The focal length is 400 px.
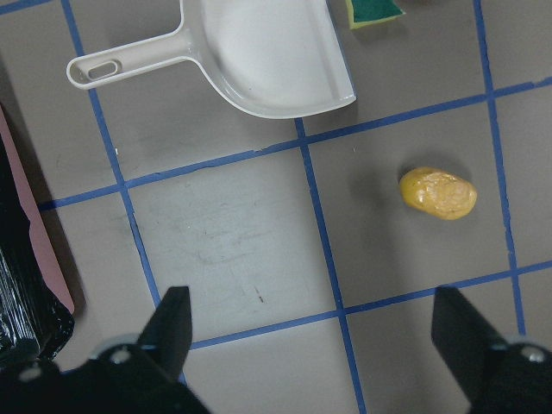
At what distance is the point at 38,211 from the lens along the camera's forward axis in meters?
0.509

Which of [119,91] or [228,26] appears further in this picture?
[119,91]

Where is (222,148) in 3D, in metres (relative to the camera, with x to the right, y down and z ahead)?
(-0.075, -0.075, 0.519)

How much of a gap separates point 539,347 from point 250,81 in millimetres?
436

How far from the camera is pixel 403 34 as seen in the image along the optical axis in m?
0.505

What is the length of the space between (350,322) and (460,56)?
372 millimetres

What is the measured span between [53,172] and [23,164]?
39mm

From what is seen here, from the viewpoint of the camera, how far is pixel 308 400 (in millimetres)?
539

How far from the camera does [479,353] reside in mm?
106

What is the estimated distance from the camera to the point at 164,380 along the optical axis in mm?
89

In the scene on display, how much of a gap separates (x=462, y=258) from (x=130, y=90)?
48.7 centimetres

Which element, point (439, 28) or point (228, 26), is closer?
point (228, 26)

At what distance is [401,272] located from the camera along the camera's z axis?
527 millimetres

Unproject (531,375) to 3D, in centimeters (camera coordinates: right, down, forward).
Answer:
(5.8, 3.9, 9.1)

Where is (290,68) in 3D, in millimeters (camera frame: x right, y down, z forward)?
(13, -166, 481)

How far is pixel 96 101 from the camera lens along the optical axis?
0.515 m

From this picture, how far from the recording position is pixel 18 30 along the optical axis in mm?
508

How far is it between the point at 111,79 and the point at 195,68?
0.107 m

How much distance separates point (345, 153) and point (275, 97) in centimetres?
11.5

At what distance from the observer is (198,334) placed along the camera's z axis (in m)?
0.535
